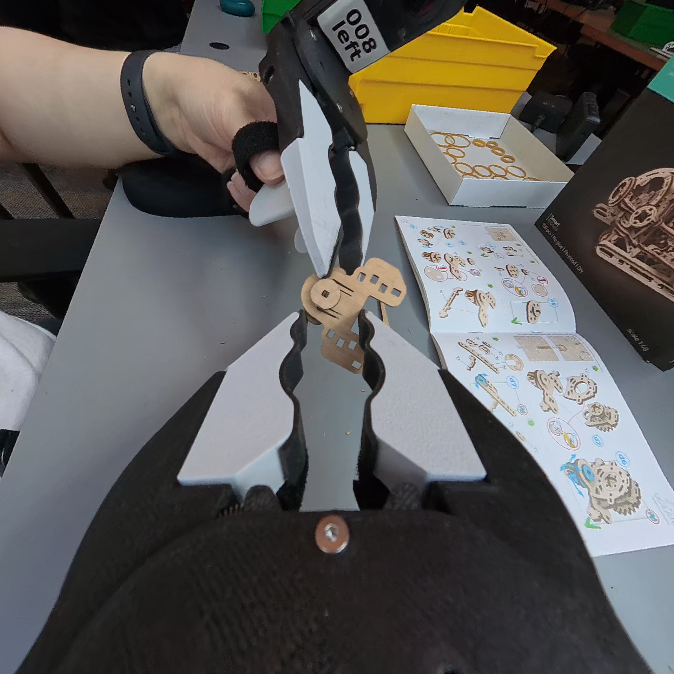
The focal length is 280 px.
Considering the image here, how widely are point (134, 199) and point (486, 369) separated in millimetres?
332

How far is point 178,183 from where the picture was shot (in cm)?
25.9

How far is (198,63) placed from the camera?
7.48 inches

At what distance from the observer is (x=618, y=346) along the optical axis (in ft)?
0.836

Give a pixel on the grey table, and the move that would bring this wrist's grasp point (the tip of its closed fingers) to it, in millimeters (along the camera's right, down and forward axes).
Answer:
(175, 291), offset (-124, -22, 67)

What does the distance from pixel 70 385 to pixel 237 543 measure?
0.629 feet

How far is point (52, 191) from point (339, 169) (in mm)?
799

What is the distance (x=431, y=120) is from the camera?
422 mm

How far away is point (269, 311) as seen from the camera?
0.732 feet

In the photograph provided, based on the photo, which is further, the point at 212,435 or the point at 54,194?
the point at 54,194

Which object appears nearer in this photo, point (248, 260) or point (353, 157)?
point (353, 157)

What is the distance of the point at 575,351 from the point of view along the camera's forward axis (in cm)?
23.6

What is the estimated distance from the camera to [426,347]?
226mm

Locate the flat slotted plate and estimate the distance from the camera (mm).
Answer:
(350, 310), 142 mm

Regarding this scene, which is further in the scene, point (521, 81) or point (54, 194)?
point (54, 194)

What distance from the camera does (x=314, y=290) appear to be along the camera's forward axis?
140mm

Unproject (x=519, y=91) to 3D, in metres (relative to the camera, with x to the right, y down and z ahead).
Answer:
(0.286, -0.384, 0.443)

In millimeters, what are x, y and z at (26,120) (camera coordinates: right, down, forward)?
(-260, -181, 236)

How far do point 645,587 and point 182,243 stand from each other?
0.391m
